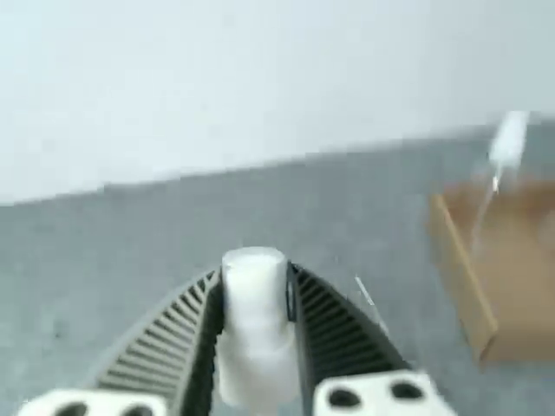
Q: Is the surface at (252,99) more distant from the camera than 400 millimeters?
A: yes
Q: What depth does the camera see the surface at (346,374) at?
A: 81 millimeters
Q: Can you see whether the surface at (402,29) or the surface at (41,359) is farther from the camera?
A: the surface at (402,29)
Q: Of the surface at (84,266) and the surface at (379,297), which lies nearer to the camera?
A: the surface at (379,297)
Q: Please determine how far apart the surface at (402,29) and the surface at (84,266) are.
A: 449 millimeters
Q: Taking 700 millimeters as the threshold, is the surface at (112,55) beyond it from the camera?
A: no
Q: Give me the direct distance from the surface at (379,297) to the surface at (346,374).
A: 315 millimeters
